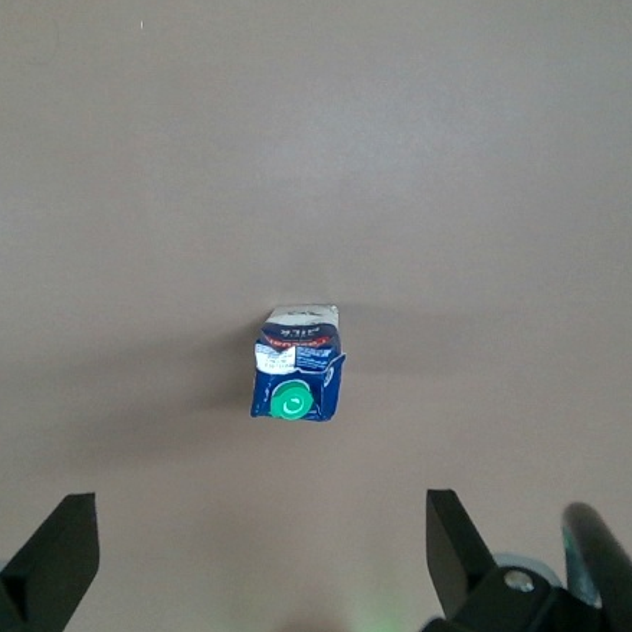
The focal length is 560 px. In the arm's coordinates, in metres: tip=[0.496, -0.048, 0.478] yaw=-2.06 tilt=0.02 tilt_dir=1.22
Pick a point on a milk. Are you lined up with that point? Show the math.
Milk: at (295, 364)
Spot straight below the gripper: (292, 300)
Gap right in the image ≈ 0.007 m
Gap up in the image ≈ -0.028 m
Image right, in the arm's axes = (cos(yaw), sin(yaw)) = (cos(-2.06), sin(-2.06)) = (-0.470, -0.883)
Image up, in the arm's axes = (-sin(yaw), cos(yaw)) = (0.883, -0.470)
Move = gap right × image right + gap up × image up = 0.007 × (-0.470, -0.883) + (-0.028) × (0.883, -0.470) = (-0.028, 0.007) m
Goal = tip + move = (0.496, -0.048) + (-0.028, 0.007) = (0.468, -0.041) m
Distance to move = √((-0.028)² + 0.007²) = 0.029 m
Lined up (within 0.02 m)? 0.029 ≥ 0.02, so no
